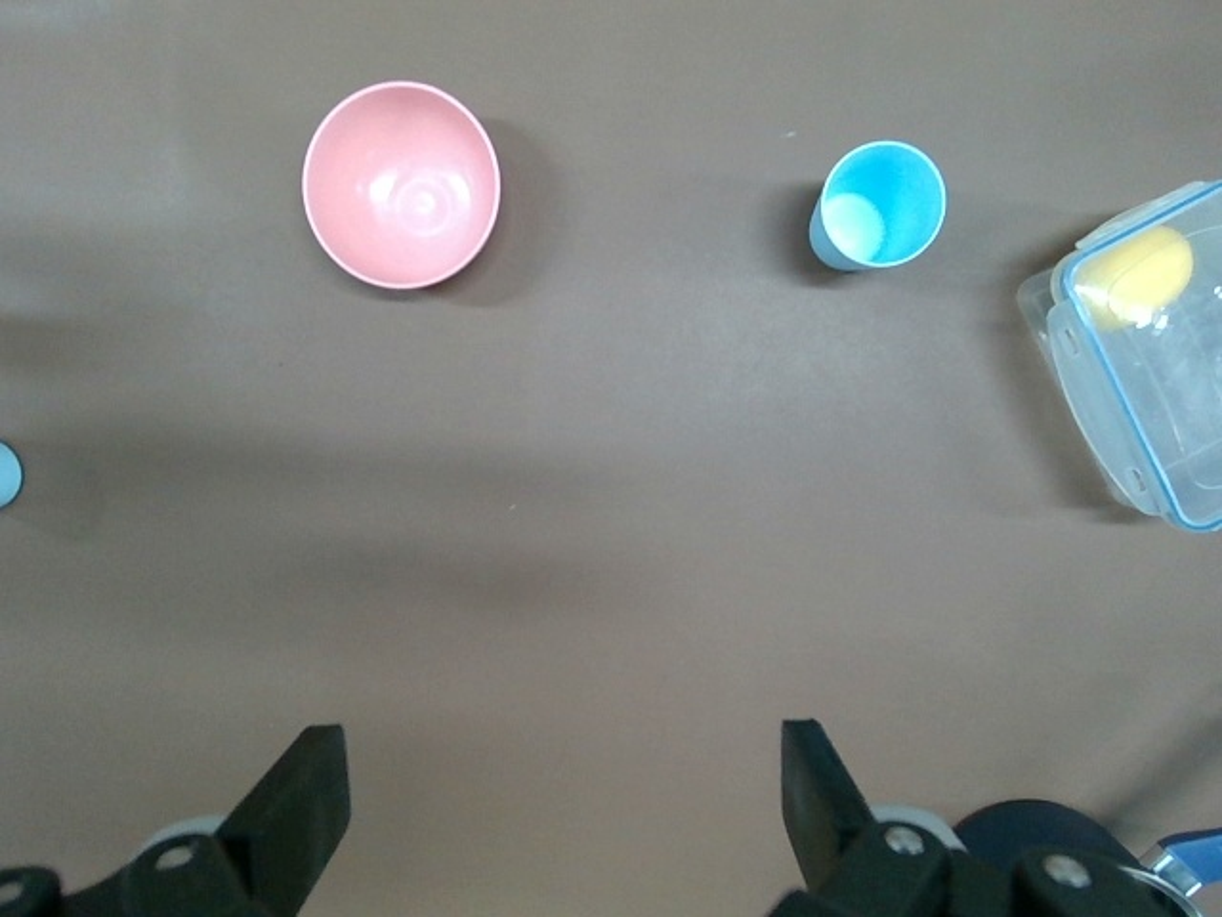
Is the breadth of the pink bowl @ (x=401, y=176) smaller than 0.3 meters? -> yes
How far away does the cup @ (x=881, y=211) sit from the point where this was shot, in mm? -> 532 millimeters
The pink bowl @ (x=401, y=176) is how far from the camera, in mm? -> 531 millimeters
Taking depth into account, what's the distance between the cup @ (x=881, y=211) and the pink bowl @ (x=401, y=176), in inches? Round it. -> 14 inches
